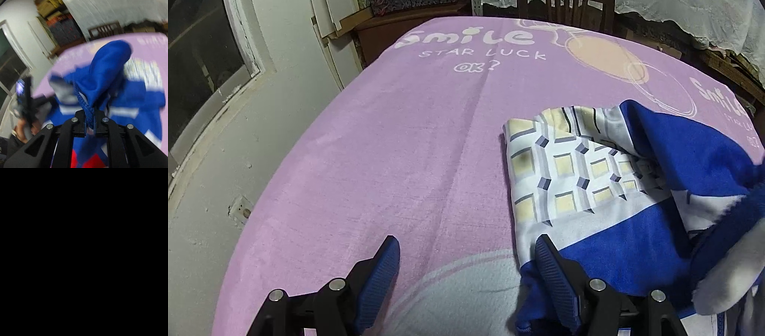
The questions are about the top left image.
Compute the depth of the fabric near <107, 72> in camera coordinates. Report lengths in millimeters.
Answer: 109 millimeters
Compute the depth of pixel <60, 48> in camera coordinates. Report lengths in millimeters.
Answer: 1379 millimeters
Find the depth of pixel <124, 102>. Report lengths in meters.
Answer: 0.174 meters
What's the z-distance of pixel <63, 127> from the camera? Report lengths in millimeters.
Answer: 65 millimeters
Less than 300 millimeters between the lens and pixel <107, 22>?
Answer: No
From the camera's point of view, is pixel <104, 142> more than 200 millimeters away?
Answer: No
